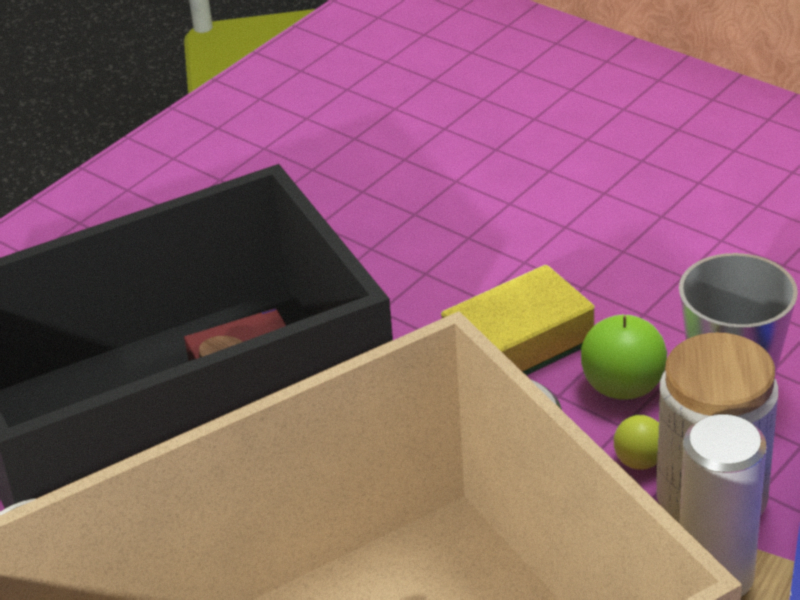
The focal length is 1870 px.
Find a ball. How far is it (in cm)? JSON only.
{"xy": [637, 442], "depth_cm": 136.1}
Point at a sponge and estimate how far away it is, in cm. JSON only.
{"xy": [531, 318], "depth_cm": 146.6}
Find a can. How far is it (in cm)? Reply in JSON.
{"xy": [724, 491], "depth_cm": 120.7}
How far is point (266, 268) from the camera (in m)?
1.55
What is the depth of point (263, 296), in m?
1.57
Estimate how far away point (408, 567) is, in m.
1.32
